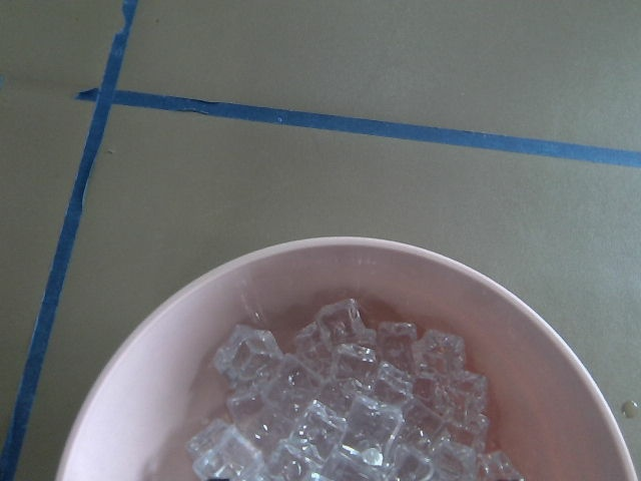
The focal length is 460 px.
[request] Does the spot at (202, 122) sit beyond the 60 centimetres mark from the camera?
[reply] no
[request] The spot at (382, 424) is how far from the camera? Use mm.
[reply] 219 millimetres
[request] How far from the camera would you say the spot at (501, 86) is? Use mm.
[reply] 300 millimetres
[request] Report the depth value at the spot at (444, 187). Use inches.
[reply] 11.3 inches
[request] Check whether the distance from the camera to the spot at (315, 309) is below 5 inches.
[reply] no
